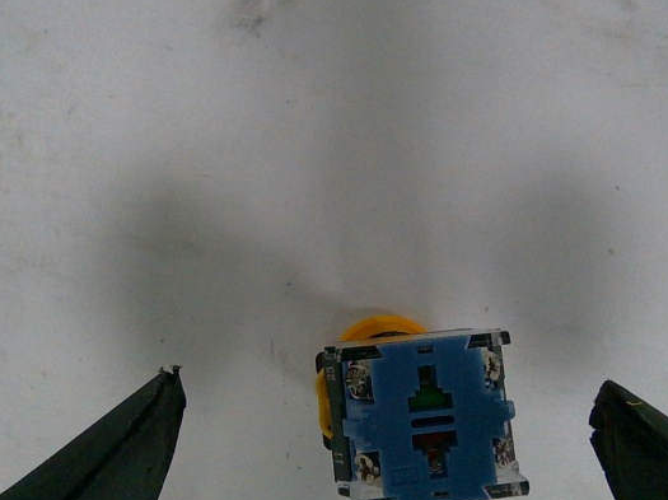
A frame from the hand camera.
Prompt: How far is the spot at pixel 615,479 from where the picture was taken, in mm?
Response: 91 millimetres.

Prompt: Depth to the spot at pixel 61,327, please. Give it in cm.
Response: 16.5 centimetres.

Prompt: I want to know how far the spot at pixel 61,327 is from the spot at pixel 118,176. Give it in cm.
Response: 5.4 centimetres.

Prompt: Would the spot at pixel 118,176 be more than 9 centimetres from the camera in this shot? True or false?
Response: True.

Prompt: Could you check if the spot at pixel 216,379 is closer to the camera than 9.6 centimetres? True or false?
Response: False.

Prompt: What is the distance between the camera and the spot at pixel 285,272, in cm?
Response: 16.9 centimetres.

